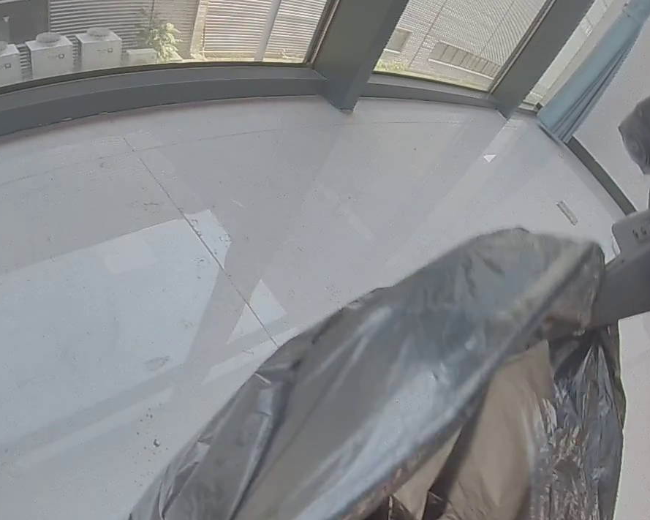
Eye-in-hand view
What's the camera's distance to point (x=290, y=289)? I need it in cm. A rough figure will do. Write numbers in words. sixty centimetres
So how far away from us is point (x=371, y=232) in this picture? I need it in cm. A rough figure will do. Write numbers in words. seventy-nine centimetres
Is the camera more than 100 centimetres away from point (x=96, y=72)? Answer yes or no. no
What is the depth value of point (x=171, y=226)? I need it in cm. A rough figure will do. Write numbers in words. fifty-seven centimetres
For the log: distance between point (x=288, y=99) and point (x=371, y=232)? I need it in cm. A rough figure will do. Write numbers in words. forty-eight centimetres
what is distance of point (x=288, y=99) to the camera
I need it in cm. A rough figure will do. Write numbers in words. one hundred four centimetres
